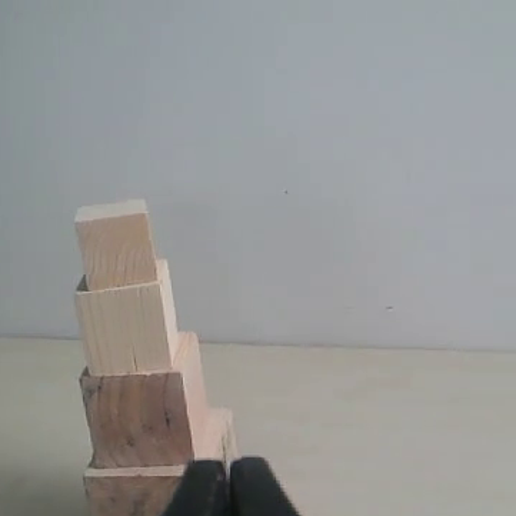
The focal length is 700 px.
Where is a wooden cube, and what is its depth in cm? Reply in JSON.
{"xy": [127, 322], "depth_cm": 38.0}
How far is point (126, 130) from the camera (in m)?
0.707
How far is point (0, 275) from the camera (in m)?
0.831
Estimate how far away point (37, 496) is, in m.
0.537
